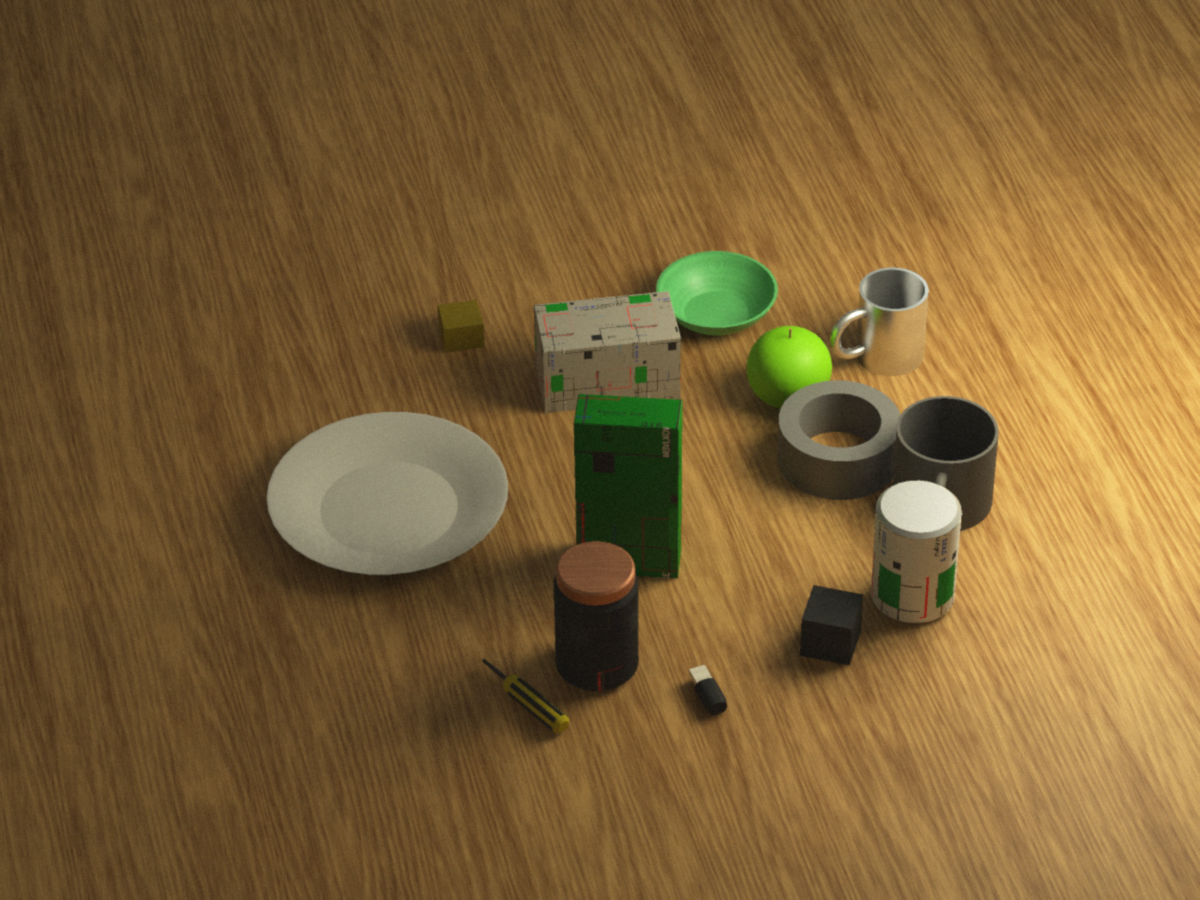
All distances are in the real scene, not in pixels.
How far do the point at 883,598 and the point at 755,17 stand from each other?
93.3 centimetres

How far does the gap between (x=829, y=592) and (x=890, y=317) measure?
350 mm

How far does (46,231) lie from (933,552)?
1028 mm

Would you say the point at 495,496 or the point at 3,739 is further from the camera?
the point at 495,496

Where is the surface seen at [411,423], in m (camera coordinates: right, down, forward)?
(-0.176, -0.025, 3.125)

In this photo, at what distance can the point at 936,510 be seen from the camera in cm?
289.6

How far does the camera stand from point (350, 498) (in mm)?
3073

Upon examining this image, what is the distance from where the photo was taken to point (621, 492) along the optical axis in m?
2.931

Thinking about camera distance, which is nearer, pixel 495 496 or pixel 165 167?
pixel 495 496

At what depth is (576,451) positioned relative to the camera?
2.904m

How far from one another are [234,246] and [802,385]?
0.623 m

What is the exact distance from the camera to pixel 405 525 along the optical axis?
3045mm

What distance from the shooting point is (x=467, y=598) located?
9.774 ft

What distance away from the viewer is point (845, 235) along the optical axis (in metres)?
3.361

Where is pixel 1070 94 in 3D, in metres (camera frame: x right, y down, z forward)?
(0.497, -0.375, 3.536)

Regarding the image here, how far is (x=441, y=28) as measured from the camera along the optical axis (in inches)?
143.35

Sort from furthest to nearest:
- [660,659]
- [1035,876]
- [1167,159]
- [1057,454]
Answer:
[1167,159]
[1057,454]
[660,659]
[1035,876]

